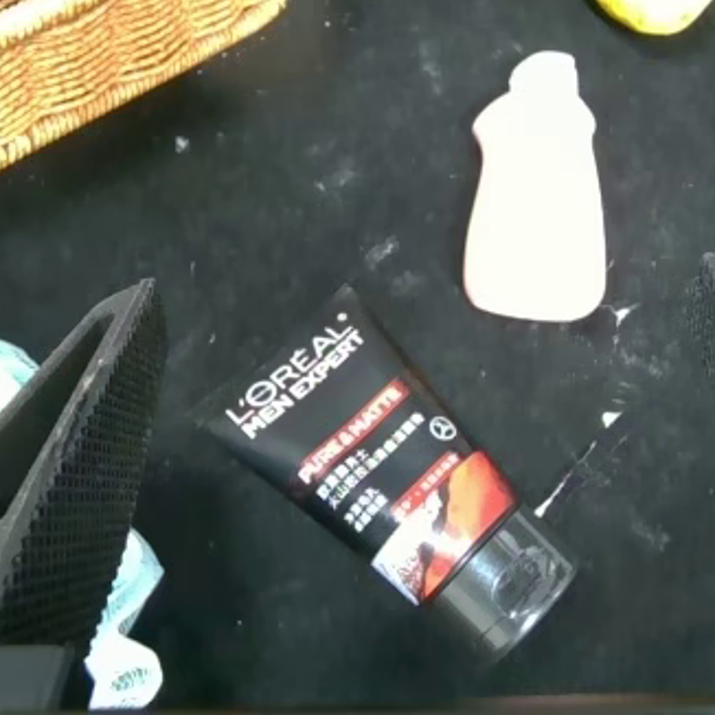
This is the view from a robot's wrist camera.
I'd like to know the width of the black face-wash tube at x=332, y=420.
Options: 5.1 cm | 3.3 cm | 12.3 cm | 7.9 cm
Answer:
5.1 cm
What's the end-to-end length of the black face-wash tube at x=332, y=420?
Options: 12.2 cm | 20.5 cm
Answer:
12.2 cm
